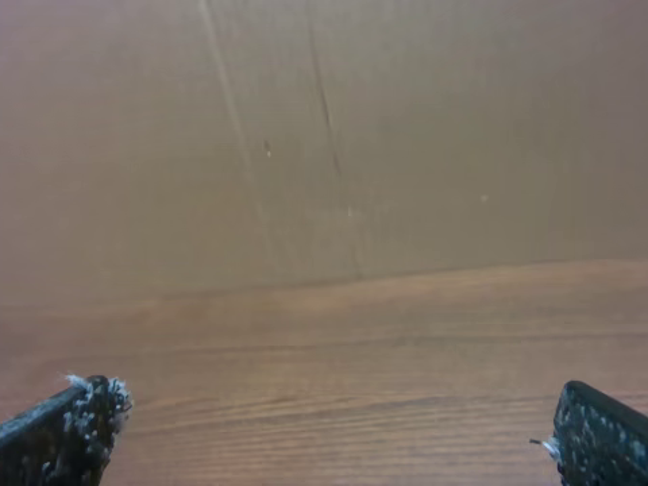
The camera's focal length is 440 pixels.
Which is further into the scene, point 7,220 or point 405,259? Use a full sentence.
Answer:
Depth comparison of point 7,220 and point 405,259: the farther is point 7,220.
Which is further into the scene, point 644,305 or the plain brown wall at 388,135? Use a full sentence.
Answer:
Depth comparison of point 644,305 and the plain brown wall at 388,135: the farther is the plain brown wall at 388,135.
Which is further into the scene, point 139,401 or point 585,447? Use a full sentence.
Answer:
Depth comparison of point 139,401 and point 585,447: the farther is point 139,401.
